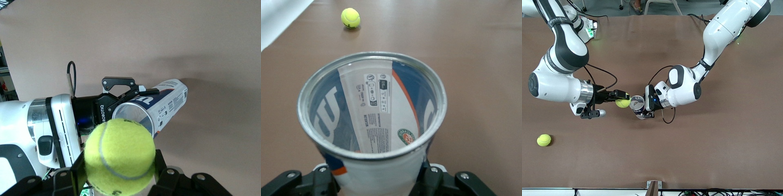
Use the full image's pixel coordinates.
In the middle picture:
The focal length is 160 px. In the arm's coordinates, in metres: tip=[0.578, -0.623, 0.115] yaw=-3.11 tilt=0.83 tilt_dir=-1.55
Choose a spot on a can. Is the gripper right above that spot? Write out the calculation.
Can: pixel (375, 122)
Going straight down, the gripper lands at: (386, 187)
Gap right in the image ≈ -0.007 m
Gap up in the image ≈ 0.030 m
Image right, in the arm's axes = (cos(yaw), sin(yaw)) = (cos(-3.11), sin(-3.11)) = (-1.000, -0.032)
Image up, in the arm's axes = (-sin(yaw), cos(yaw)) = (0.032, -1.000)
Move = gap right × image right + gap up × image up = -0.007 × (-1.000, -0.032) + 0.030 × (0.032, -1.000) = (0.008, -0.030) m
New position = tip + move = (0.578, -0.623) + (0.008, -0.030) = (0.586, -0.653) m
Length of the move = √(0.008² + (-0.030)²) = 0.031 m
Lined up (within 0.02 m)? 0.031 ≥ 0.02, so no
